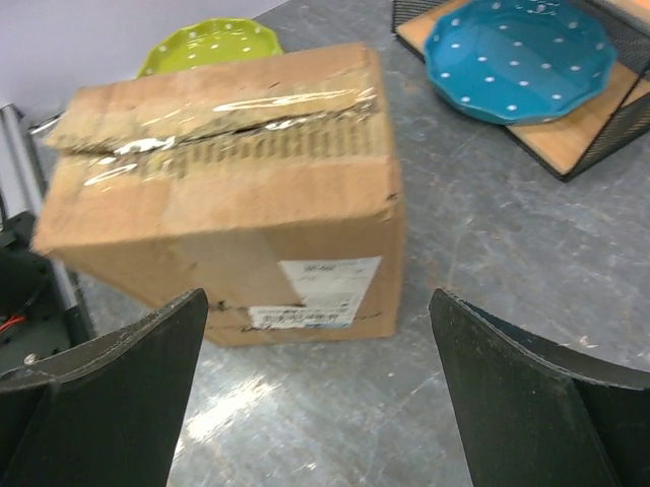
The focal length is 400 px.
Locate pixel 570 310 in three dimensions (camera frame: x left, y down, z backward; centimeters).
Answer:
(-21.6, 5.8, -34.4)

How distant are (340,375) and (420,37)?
42.4cm

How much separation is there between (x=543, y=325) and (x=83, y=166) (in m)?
0.359

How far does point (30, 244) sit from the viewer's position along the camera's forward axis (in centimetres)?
43.9

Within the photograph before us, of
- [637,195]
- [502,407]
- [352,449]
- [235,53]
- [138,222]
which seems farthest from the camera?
[235,53]

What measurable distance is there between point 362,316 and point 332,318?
22 millimetres

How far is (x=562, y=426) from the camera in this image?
0.070 meters

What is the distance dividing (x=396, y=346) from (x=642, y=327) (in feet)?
0.677

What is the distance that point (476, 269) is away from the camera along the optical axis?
1.217ft

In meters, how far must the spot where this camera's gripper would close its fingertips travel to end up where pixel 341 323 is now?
0.165

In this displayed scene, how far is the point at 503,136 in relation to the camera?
434 millimetres

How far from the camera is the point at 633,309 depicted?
0.338 meters

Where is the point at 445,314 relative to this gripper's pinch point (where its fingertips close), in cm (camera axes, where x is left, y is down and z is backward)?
(-4.3, 0.3, 1.5)

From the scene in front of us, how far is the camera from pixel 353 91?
0.186m

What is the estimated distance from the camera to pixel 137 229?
0.571 ft

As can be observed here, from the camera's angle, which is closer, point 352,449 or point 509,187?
point 352,449

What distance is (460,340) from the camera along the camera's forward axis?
0.119 m

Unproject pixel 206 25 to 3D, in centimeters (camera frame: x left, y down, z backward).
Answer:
(16.5, -31.0, -55.8)

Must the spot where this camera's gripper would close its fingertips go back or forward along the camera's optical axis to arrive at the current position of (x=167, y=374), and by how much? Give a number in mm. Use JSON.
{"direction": "back", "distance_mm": 37}

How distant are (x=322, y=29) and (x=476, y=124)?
26.3 cm

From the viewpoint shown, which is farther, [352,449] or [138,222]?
[352,449]

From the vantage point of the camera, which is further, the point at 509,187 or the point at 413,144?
the point at 413,144

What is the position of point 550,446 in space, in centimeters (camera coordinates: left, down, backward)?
(-4.2, 3.8, -7.3)

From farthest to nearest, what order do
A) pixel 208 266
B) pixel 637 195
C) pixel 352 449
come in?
1. pixel 637 195
2. pixel 352 449
3. pixel 208 266

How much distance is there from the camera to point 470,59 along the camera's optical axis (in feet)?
1.500

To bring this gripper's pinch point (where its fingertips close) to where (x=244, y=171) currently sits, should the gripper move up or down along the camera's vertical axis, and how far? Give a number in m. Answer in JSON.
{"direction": "up", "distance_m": 0.053}

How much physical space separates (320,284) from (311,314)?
0.059m
